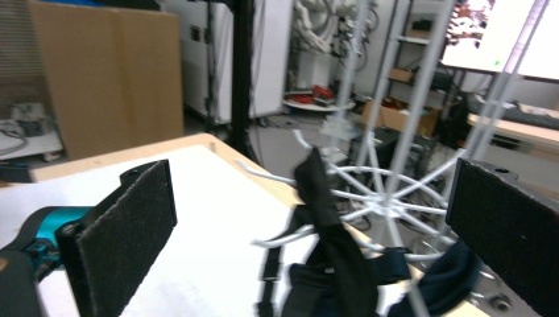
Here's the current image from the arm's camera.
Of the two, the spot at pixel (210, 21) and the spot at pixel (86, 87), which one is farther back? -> spot at pixel (86, 87)
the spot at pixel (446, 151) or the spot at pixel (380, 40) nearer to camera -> spot at pixel (446, 151)
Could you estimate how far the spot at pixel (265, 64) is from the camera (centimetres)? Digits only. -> 251
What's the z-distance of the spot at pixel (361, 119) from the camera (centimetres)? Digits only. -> 279
